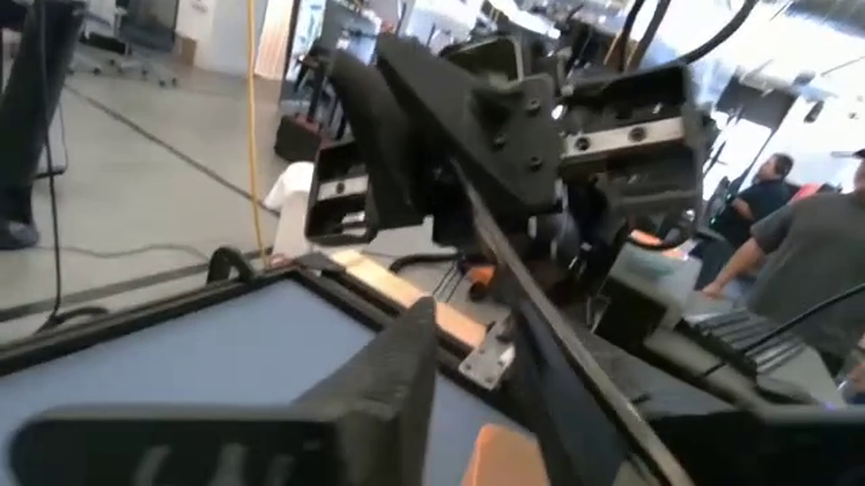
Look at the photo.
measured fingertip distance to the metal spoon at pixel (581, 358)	0.041 m
